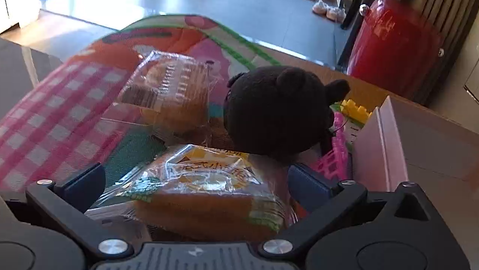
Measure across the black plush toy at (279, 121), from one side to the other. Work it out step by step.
Real span ≈ 6.4 cm
Edge pixels: (270, 157), (294, 67)
Apparent span = √((294 − 270)² + (157 − 67)²) = 93 px
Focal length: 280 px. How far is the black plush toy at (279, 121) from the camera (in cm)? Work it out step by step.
Distance = focal length × real span / apparent span = 280 × 6.4 / 93 = 19.3 cm
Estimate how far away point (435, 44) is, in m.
0.56
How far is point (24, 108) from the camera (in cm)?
24.4
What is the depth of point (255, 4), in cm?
204.1
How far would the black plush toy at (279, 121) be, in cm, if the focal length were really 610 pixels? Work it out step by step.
Distance = focal length × real span / apparent span = 610 × 6.4 / 93 = 42.0 cm
